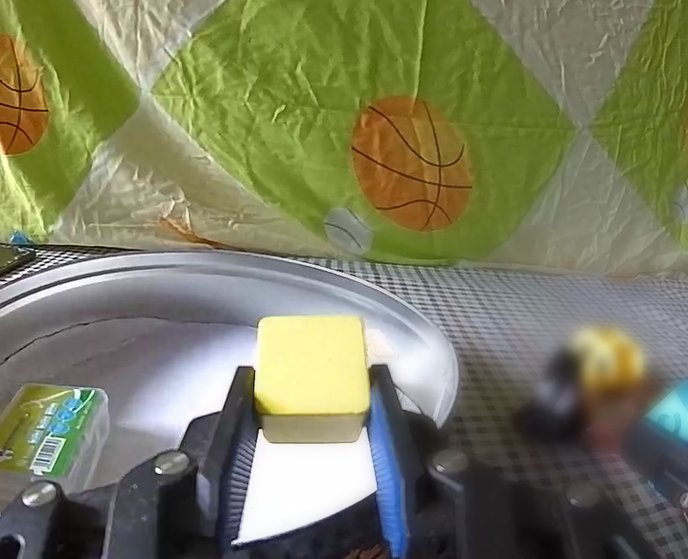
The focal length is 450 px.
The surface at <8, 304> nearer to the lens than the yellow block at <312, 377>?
no
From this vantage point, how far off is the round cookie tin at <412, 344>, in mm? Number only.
254
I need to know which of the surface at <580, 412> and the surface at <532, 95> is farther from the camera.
surface at <532, 95>
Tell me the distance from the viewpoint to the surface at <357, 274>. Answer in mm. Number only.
505
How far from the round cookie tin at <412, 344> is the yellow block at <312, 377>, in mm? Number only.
153
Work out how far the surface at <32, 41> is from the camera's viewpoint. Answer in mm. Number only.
384
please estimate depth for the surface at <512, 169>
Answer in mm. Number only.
522
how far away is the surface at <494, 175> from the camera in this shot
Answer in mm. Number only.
522
